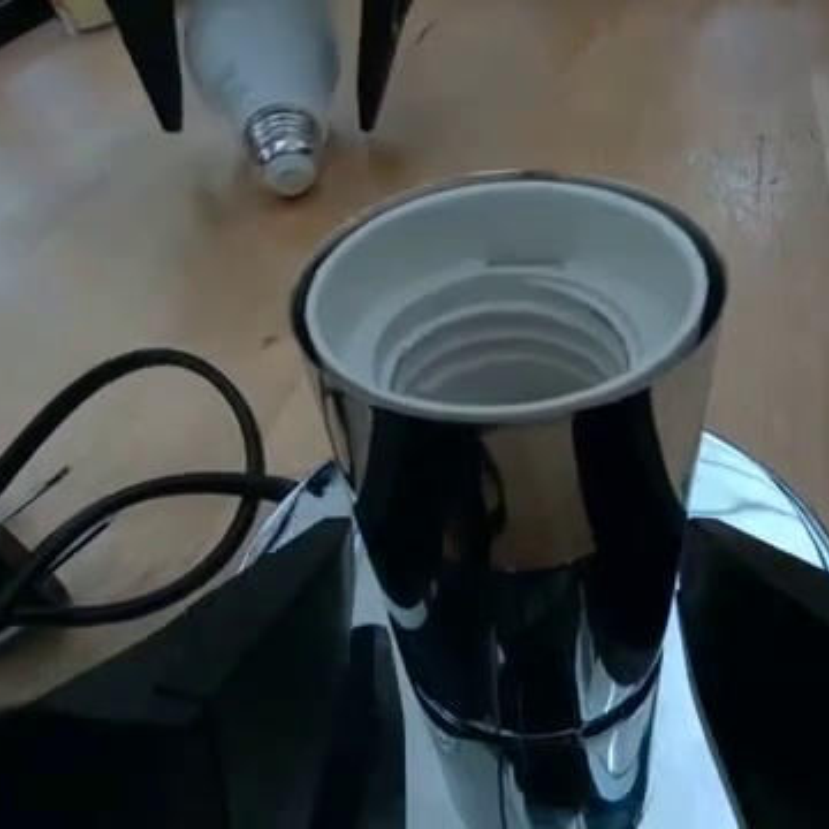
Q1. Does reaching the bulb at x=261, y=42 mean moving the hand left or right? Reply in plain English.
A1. Left, as far as I can tell.

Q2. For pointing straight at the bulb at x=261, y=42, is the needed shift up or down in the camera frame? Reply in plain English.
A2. Up, as the camera sees it.

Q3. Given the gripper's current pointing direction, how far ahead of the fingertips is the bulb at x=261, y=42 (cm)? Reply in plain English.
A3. Approx. 20.4 cm.

